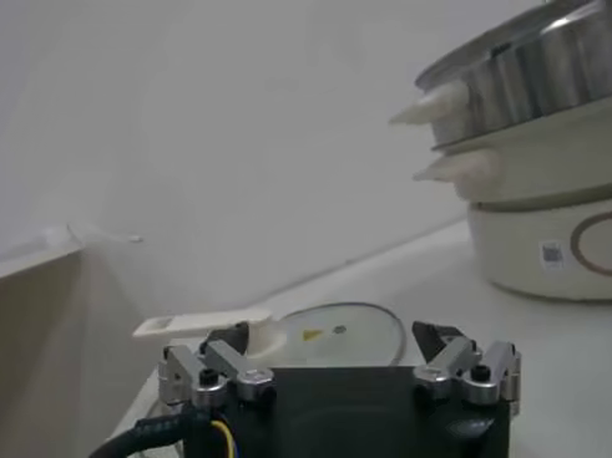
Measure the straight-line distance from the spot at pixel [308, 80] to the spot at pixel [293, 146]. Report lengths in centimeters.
11.2
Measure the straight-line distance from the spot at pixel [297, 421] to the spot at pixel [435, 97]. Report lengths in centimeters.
29.4
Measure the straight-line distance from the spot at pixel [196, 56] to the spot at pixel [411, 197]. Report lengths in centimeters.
43.4
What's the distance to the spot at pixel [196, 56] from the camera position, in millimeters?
674
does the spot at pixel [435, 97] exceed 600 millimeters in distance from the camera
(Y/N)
N
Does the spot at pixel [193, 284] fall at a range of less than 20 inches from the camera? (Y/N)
N
